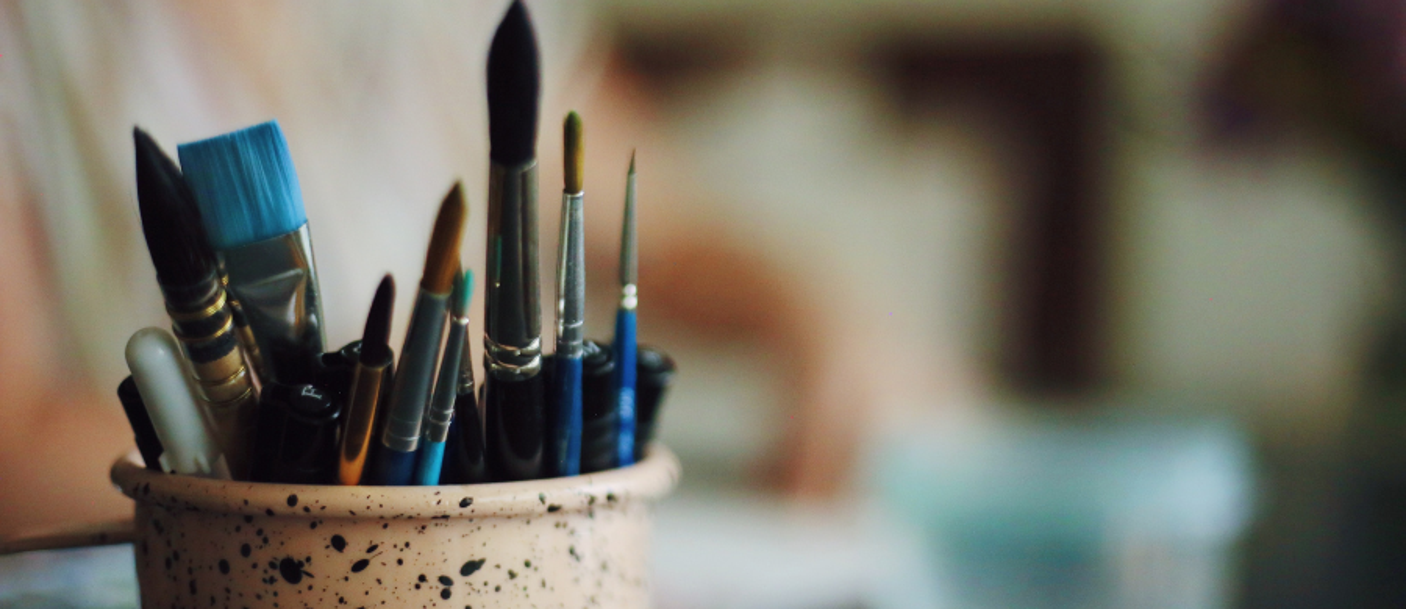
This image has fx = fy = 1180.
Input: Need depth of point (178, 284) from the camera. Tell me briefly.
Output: Maybe 17.4 cm.
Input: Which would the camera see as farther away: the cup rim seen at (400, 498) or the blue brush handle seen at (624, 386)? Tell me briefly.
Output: It's the blue brush handle.
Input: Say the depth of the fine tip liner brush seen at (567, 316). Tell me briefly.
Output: Estimated at 18.9 cm.
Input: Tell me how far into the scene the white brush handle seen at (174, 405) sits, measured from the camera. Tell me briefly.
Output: About 18.3 cm.
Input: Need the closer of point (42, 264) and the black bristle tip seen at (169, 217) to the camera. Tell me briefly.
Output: The black bristle tip seen at (169, 217) is in front.
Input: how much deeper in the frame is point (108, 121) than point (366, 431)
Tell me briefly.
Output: That's about 8.7 cm.
